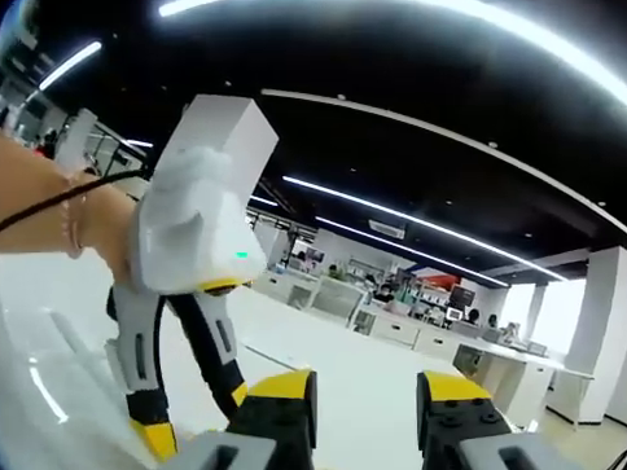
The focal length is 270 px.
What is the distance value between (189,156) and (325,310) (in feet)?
7.243

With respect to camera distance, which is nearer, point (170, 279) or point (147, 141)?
point (170, 279)

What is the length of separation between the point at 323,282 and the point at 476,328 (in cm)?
252.5

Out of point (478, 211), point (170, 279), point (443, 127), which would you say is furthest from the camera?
point (478, 211)

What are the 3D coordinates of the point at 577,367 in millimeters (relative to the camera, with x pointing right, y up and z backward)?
(3353, -1716, -1984)

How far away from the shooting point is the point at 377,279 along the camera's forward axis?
14.149ft

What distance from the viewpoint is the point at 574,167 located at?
1.708 meters

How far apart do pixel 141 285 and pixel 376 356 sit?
695mm

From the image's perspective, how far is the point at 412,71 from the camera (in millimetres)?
1904

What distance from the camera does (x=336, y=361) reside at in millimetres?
546

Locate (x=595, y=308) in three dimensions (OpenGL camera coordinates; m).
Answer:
(3.671, -0.929, -2.063)

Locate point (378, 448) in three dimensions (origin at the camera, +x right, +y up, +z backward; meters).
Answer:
(0.063, -0.245, -0.237)

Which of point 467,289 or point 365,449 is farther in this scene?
point 467,289

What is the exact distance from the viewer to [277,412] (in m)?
0.073

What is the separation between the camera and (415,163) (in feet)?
10.313

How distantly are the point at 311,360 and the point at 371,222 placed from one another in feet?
13.223

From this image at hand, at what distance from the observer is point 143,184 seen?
10.762 feet

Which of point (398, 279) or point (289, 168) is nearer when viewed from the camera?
point (398, 279)

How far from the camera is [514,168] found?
89.52 inches

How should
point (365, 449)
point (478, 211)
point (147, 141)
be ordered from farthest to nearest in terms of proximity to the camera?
point (147, 141) → point (478, 211) → point (365, 449)

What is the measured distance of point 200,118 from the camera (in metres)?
3.170

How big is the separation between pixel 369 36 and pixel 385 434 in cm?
237.8

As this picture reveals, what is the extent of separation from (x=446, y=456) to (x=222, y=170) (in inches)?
5.89
